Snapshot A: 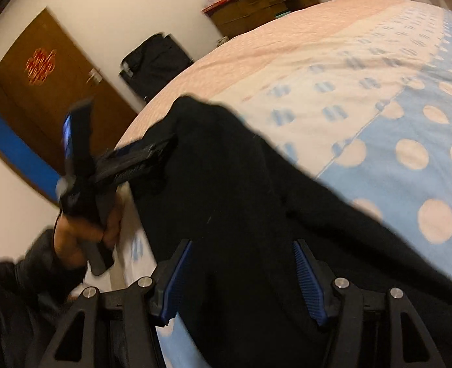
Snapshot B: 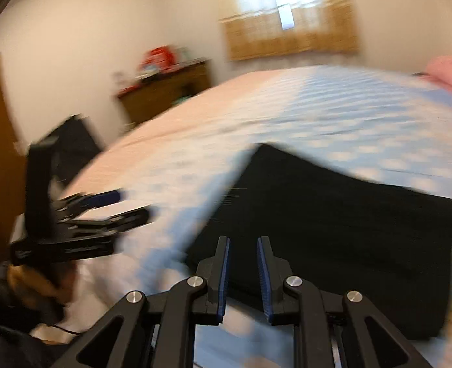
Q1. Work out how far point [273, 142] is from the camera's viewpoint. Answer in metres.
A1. 0.352 meters

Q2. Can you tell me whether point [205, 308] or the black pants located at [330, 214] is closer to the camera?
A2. point [205, 308]

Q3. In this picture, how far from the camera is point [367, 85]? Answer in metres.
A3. 0.563 meters

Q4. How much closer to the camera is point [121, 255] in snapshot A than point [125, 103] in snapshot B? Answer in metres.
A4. 1.749 meters

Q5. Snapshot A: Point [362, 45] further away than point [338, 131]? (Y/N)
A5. Y

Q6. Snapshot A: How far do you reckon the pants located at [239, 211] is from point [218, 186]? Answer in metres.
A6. 0.033 meters

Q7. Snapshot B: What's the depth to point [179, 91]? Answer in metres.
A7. 2.213 meters

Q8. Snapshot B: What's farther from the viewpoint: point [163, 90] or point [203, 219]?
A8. point [163, 90]

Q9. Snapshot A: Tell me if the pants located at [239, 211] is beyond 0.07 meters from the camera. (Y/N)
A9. Y

